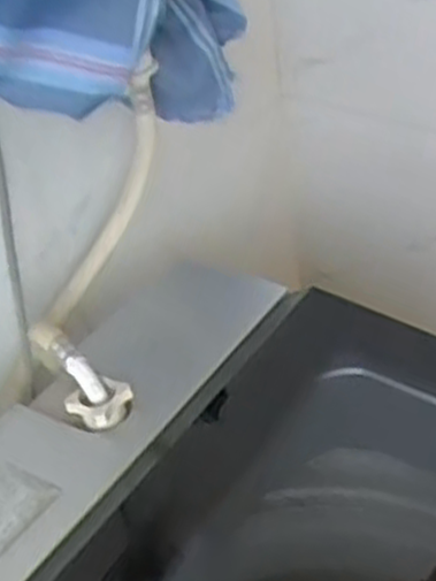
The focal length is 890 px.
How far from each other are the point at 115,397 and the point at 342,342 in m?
0.178

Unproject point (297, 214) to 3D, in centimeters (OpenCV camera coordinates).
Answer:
(10.3, -9.8, 115.4)

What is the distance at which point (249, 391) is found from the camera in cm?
89.7

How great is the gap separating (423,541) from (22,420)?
0.344 metres

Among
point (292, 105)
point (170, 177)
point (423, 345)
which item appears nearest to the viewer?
point (423, 345)

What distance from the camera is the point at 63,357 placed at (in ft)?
2.164

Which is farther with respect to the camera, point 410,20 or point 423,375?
point 410,20

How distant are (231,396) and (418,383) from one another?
0.294 meters

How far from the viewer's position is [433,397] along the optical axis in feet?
2.157

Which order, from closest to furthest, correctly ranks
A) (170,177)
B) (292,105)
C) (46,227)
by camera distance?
(46,227)
(292,105)
(170,177)

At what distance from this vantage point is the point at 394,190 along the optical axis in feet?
3.349

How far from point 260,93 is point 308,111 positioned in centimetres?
6.8

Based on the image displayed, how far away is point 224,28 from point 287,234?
17.90 inches

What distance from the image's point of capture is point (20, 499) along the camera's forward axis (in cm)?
61.2

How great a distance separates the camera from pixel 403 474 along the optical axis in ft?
2.363

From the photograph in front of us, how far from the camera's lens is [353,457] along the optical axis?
737 mm

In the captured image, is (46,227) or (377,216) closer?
(46,227)

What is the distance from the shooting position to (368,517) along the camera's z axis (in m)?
0.751

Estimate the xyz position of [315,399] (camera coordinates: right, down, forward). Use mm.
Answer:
(80, 90, 723)

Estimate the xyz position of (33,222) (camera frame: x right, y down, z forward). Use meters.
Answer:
(-0.159, -0.058, 0.801)

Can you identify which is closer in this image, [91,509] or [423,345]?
[91,509]

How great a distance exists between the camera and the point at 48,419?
26.45 inches

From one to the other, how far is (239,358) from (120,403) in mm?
98
